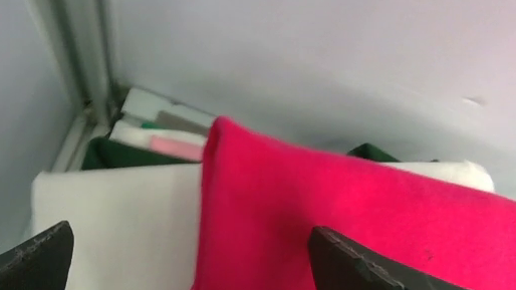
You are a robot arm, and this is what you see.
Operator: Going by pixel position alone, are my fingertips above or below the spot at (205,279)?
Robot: Above.
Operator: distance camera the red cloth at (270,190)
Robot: 157 millimeters.
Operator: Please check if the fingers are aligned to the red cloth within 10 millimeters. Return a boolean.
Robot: False
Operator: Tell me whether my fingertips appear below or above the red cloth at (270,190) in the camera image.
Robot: Below.
